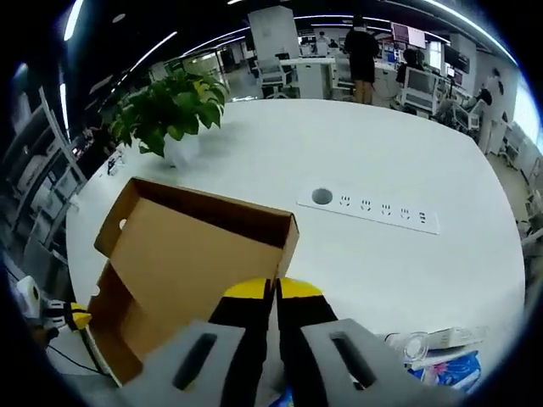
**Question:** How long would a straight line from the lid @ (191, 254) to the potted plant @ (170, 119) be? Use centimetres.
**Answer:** I'd say 38.5 centimetres.

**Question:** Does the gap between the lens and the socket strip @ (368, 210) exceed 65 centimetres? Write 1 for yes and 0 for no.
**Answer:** 0

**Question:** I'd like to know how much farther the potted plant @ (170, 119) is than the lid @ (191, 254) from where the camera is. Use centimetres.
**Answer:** The potted plant @ (170, 119) is farther by 20.7 centimetres.

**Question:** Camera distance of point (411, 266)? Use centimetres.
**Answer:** Close to 20.5 centimetres.

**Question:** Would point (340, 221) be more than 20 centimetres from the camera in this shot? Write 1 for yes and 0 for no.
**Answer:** 1

